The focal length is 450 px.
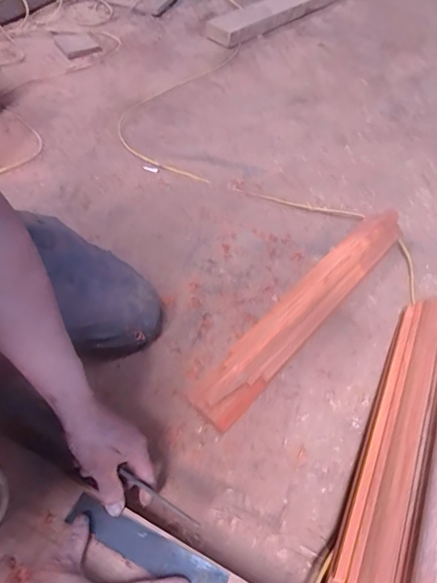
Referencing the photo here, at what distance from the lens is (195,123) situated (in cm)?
109.3

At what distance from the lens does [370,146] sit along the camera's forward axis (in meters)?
1.099

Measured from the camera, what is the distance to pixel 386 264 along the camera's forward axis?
0.852 meters

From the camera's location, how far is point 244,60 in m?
1.284

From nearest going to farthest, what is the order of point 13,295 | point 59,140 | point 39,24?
1. point 13,295
2. point 59,140
3. point 39,24

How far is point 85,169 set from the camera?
986mm

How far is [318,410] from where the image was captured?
26.54 inches

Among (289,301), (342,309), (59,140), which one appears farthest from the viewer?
(59,140)

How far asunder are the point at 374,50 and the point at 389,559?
1428 mm

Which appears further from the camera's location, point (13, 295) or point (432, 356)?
point (432, 356)

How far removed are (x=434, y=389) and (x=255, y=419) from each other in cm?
24.6

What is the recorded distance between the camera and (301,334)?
26.39 inches

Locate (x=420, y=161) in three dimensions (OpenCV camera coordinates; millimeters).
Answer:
(485, -311, 1085)

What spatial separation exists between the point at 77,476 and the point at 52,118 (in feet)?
2.838

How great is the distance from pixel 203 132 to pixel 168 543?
86.4 centimetres

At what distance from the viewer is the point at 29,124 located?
3.442 ft

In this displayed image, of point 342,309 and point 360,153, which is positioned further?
point 360,153

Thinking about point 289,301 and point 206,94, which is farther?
point 206,94

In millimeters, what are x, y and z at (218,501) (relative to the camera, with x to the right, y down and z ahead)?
(-1, 278, 597)

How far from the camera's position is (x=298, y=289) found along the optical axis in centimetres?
73.3

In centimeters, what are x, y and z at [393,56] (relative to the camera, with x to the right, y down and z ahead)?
(53.6, -71.6, 138.1)

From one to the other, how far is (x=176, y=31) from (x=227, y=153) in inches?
24.41

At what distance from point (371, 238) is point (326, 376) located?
26.2 cm
